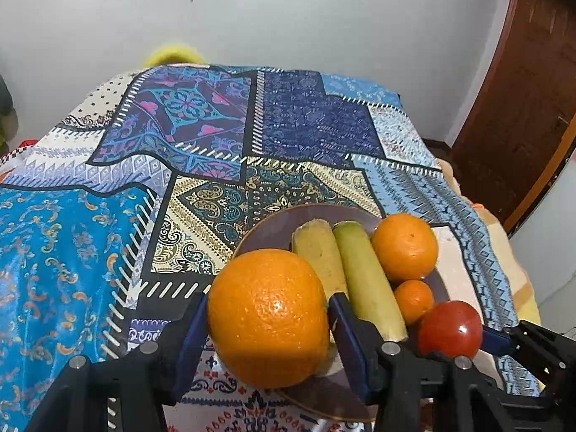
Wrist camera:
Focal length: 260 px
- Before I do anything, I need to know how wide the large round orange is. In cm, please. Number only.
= 5.2
